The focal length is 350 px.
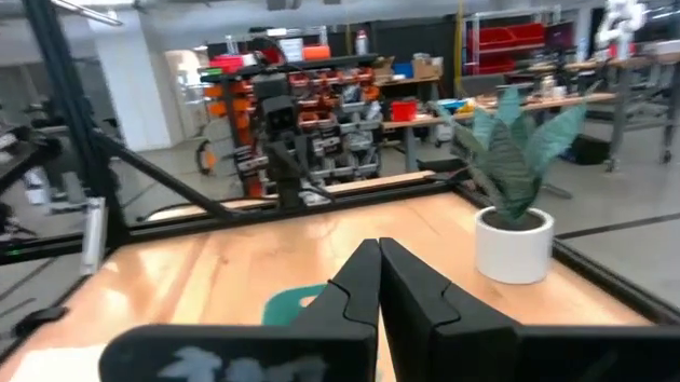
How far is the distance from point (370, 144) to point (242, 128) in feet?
3.150

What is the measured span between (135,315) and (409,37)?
145.70 inches

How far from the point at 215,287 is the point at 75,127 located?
0.402 m

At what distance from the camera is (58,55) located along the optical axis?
23.69 inches

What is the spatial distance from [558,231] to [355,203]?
195.9 centimetres

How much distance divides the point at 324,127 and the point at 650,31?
4.055 m

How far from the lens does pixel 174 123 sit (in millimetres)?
4877

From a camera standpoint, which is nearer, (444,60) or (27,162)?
(27,162)

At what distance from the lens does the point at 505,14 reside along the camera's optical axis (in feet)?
12.306

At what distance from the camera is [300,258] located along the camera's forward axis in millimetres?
578

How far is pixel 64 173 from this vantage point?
2.711m

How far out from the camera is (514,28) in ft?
11.623

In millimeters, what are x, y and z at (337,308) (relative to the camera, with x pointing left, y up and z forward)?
(0, -21, 63)

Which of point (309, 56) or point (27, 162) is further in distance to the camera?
point (309, 56)

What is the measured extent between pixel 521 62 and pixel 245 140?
297.6 centimetres

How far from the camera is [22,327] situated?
478 mm

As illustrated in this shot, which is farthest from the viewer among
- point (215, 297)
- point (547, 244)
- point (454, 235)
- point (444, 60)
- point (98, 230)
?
point (444, 60)

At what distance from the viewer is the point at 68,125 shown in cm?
62.6

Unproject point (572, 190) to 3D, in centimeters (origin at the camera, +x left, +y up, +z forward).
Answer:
(-184.4, 0.4, 273.5)

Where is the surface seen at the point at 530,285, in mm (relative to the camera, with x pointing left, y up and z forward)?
(-241, -120, 438)

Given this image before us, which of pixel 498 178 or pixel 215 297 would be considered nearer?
pixel 498 178

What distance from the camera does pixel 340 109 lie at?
7.306 ft

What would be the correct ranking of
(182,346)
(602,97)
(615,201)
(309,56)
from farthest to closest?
(602,97)
(615,201)
(309,56)
(182,346)
